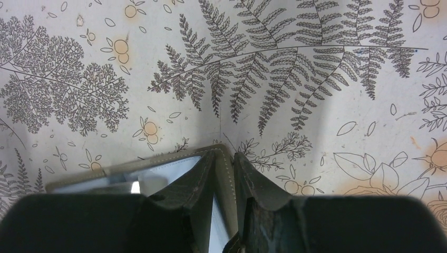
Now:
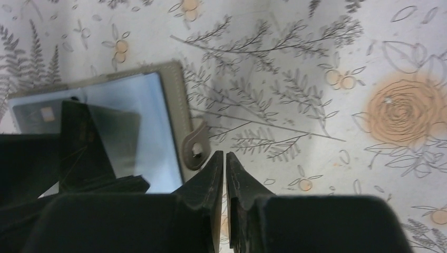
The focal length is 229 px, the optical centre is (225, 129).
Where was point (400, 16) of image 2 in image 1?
[343, 131]
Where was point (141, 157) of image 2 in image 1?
out of view
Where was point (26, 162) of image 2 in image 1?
moved
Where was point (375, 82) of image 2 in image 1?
[333, 189]
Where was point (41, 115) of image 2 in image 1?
hidden
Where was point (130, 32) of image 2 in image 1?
[102, 156]
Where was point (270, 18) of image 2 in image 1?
[224, 138]
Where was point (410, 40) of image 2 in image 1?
[358, 151]
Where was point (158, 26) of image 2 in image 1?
[125, 149]
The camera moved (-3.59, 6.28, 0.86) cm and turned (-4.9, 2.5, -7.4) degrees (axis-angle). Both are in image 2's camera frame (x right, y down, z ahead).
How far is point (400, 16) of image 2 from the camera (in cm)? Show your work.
In image 1: (343, 131)
Lens distortion: small
Corrected for the turn = (343, 131) rotated by (4.9, -2.5, 7.4) degrees = (331, 126)
Disparity in y = 126 - 16 = 110 px
Pixels from centre = 126 - 129 = -3 px
Depth = (focal length × move down - pixels from centre × move ahead) / disparity = (229 × 6.28 - (-3) × 0.86) / 110 = (1438.12 - (-2.58)) / 110 = 1440.7 / 110 = 13.1 cm
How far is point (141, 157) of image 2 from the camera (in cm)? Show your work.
In image 1: out of view, so can't triangulate
Estimated depth ≈ 17.5 cm
